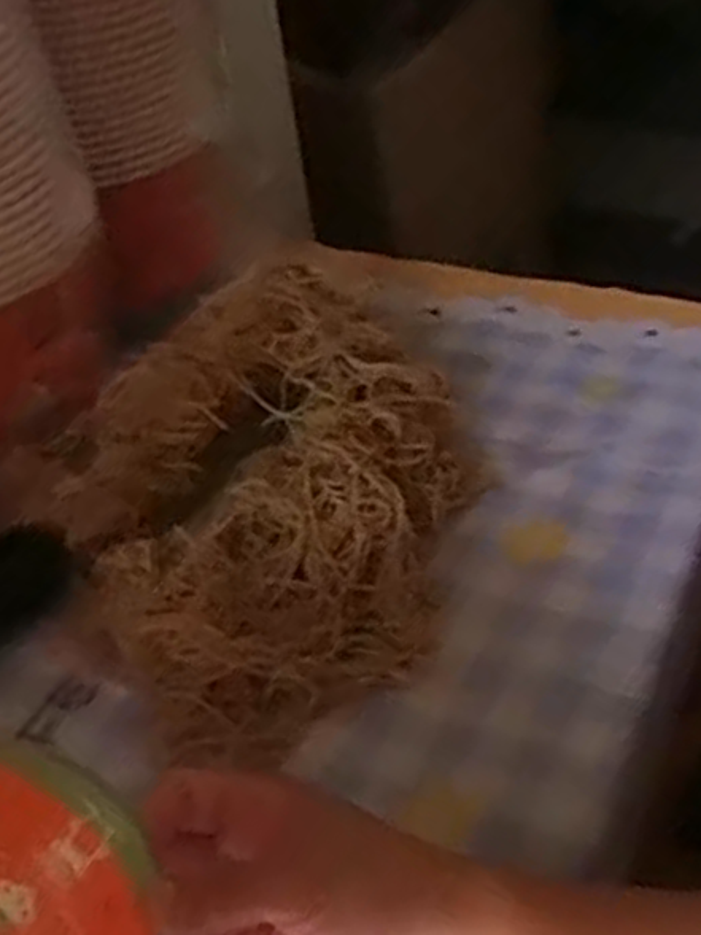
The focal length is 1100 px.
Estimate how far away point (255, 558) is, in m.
0.597
